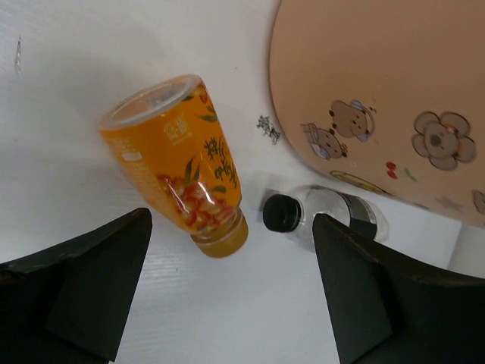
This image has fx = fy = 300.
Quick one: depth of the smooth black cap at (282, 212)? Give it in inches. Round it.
About 10 inches from the camera.

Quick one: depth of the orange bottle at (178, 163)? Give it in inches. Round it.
About 6 inches from the camera.

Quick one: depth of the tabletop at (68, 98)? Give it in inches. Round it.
About 6 inches from the camera.

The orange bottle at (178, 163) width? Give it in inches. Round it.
Maybe 2 inches.

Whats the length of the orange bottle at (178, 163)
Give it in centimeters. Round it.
Best guess, 12 centimeters.

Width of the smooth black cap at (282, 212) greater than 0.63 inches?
yes

